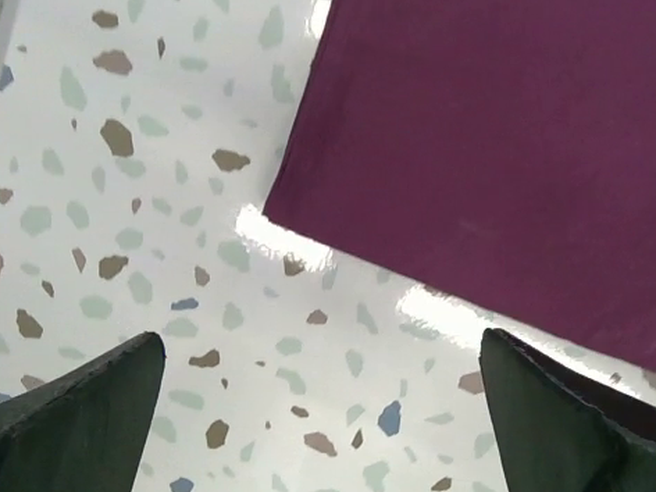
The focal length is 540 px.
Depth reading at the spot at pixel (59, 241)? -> 307 mm
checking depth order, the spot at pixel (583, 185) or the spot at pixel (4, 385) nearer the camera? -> The spot at pixel (583, 185)
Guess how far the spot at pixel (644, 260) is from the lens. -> 250 mm
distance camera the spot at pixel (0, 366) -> 333 mm
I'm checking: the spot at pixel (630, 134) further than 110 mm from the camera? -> Yes
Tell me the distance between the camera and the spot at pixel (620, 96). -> 237 mm
